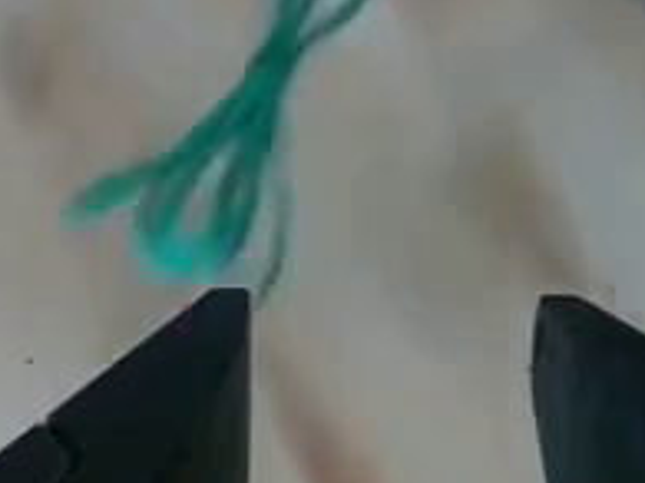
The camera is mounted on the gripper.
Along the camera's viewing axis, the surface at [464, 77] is 41.1 cm out.
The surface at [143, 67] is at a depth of 39.4 cm.
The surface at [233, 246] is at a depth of 35.4 cm.
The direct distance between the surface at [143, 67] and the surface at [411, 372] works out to 15.2 cm.
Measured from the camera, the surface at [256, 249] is 35.6 cm away.
